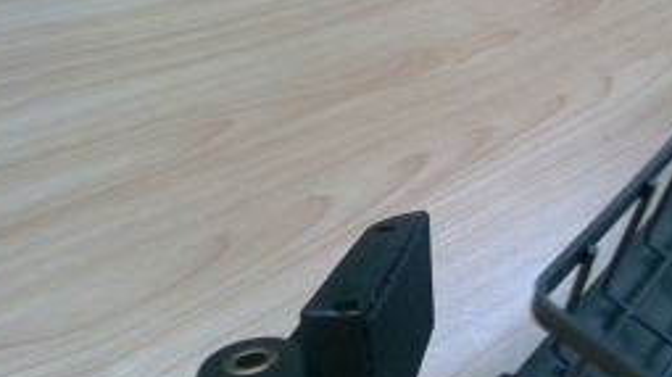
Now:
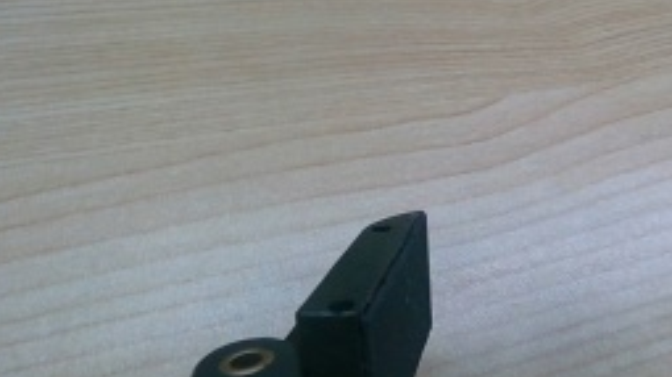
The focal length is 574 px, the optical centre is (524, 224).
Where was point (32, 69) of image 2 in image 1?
out of view
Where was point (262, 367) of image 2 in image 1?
on the gripper
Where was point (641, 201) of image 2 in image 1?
out of view
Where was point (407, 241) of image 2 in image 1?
on the gripper
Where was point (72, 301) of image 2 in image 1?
out of view
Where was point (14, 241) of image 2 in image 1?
out of view
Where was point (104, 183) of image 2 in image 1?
out of view
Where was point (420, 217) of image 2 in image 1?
on the gripper
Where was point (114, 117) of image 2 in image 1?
out of view
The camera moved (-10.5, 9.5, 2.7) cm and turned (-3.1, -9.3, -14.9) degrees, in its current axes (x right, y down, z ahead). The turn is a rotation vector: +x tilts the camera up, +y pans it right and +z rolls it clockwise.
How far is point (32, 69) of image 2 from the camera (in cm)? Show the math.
Same point in image 1: out of view, so can't triangulate
Depth by eye ≈ 14.3 cm
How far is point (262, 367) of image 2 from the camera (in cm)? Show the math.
Same point in image 1: it moves with the camera, so can't triangulate
Depth by eye ≈ 6.5 cm
